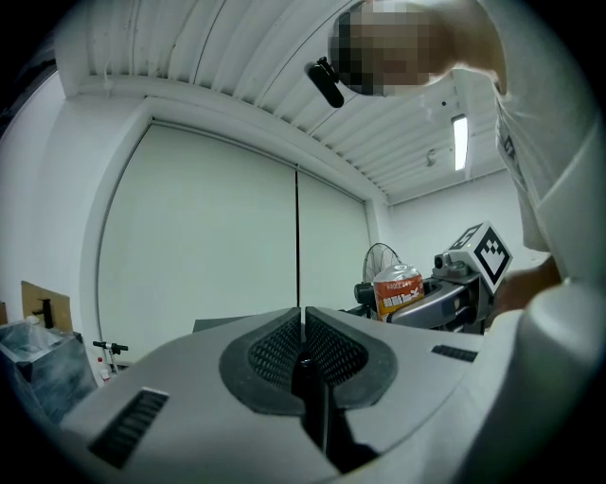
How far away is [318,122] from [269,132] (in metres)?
0.605

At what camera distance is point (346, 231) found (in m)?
2.105

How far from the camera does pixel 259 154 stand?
1.371 meters

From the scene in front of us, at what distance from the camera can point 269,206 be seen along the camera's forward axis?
1369 mm

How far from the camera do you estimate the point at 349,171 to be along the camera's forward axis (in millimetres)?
2053

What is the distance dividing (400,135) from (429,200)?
1891mm

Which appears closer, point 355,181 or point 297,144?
point 297,144

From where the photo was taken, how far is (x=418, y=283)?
140 millimetres

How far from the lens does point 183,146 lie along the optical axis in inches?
34.68

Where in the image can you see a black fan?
(381, 260)

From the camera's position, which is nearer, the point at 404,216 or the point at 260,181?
the point at 260,181

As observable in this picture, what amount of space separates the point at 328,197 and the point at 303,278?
119.2 cm

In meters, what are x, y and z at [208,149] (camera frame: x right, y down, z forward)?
(-0.861, -0.843, 1.033)

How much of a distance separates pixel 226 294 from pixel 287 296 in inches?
22.60

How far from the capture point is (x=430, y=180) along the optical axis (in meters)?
2.267

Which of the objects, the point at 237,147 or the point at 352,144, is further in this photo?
the point at 352,144

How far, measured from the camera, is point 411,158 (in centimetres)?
180.4

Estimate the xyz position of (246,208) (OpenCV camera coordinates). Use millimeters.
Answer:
(-508, -301, 1220)
